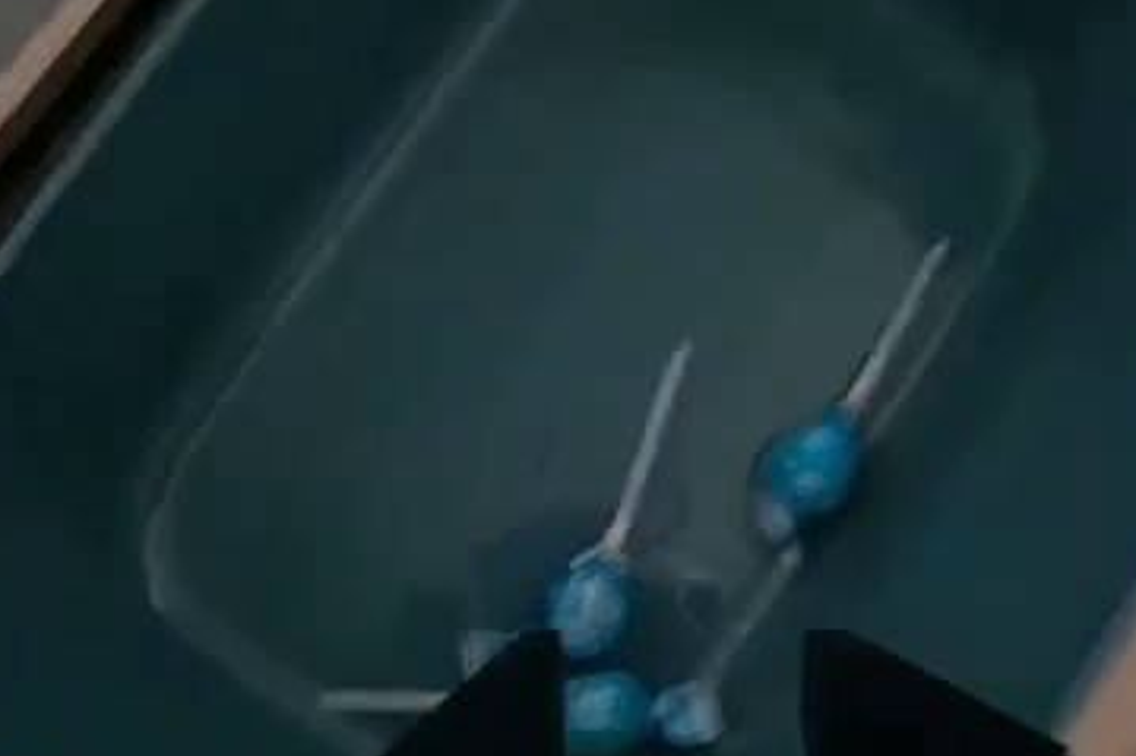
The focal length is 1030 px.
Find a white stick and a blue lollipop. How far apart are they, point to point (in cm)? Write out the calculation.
White stick: pixel (862, 390), depth ~ 25.6 cm
Blue lollipop: pixel (586, 605), depth ~ 23.8 cm
Difference in the image plane ~ 8.6 cm
Depth difference = 25.6 - 23.8 = 1.8 cm
Total distance = sqrt(difference in the image plane**2 + depth difference**2) = sqrt(8.6**2 + 1.8**2) = 8.8 cm
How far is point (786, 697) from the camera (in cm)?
23.4
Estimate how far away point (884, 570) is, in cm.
23.2
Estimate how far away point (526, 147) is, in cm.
26.1
